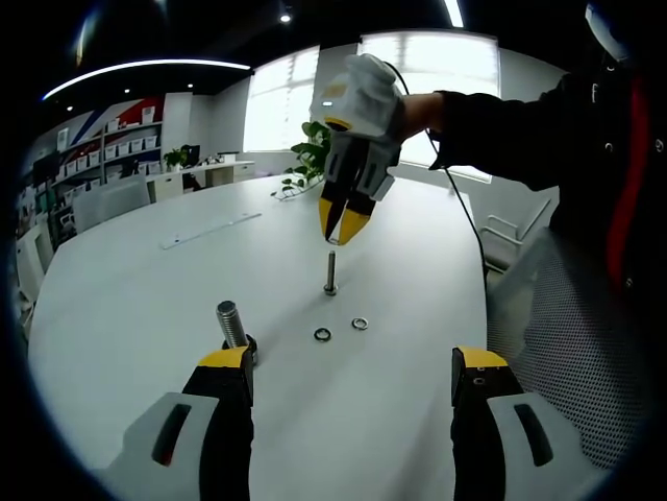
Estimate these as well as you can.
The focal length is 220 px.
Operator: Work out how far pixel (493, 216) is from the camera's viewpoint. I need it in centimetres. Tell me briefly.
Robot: Pixel (493, 216) sits 157.2 centimetres from the camera.
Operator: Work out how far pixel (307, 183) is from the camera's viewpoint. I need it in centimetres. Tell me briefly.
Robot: Pixel (307, 183) sits 103.6 centimetres from the camera.
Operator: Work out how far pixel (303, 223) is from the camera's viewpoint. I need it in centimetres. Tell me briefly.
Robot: Pixel (303, 223) sits 54.4 centimetres from the camera.
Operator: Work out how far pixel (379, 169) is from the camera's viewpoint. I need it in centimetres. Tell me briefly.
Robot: Pixel (379, 169) sits 21.1 centimetres from the camera.
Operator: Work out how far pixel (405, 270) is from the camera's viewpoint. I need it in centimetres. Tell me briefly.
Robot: Pixel (405, 270) sits 37.7 centimetres from the camera.
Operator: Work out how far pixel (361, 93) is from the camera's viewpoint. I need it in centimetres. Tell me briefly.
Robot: Pixel (361, 93) sits 14.7 centimetres from the camera.
